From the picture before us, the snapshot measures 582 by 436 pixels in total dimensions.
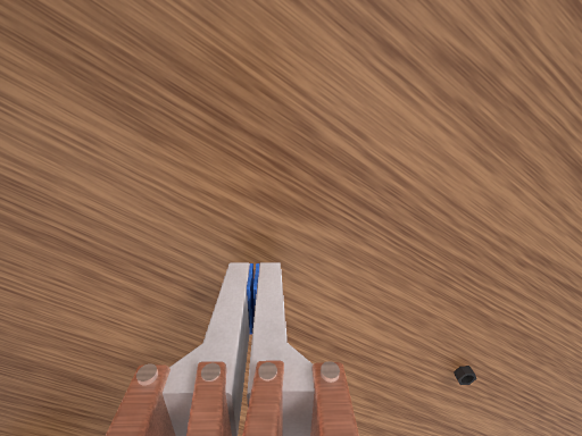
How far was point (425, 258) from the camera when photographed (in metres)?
0.139

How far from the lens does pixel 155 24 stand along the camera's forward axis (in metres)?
0.092

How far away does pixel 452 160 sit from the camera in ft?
0.389

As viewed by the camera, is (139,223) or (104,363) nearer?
(139,223)

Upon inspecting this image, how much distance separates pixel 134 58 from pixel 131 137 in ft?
0.083

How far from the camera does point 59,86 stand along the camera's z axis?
0.319 ft

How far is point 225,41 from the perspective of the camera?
9.5 cm

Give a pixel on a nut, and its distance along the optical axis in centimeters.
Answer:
(465, 375), 17.0 centimeters

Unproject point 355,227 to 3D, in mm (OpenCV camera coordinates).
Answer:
(27, 4, 129)

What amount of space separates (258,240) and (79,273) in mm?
76

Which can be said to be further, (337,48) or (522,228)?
(522,228)

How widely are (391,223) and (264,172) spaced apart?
2.26 inches

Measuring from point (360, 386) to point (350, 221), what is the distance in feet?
0.353

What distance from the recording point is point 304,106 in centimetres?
10.6

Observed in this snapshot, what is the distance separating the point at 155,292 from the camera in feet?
0.444

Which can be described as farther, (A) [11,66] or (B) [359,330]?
(B) [359,330]

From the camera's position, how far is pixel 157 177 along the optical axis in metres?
0.113

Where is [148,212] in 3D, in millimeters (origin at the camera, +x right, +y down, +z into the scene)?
(-55, -2, 119)
